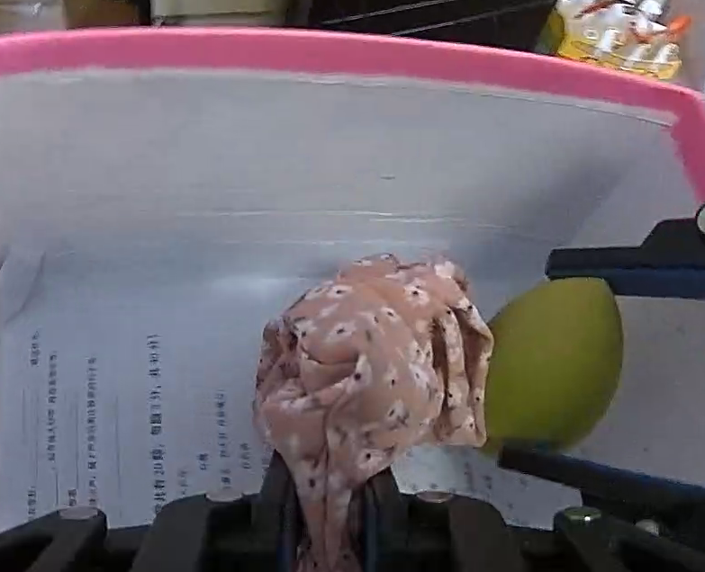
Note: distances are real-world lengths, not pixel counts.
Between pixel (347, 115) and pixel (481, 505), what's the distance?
About 95 millimetres.
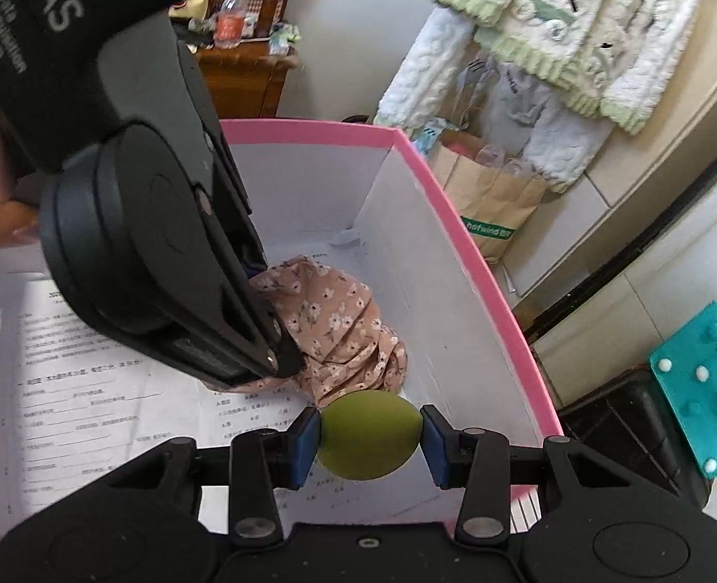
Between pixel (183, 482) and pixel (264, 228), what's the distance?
About 192 millimetres.
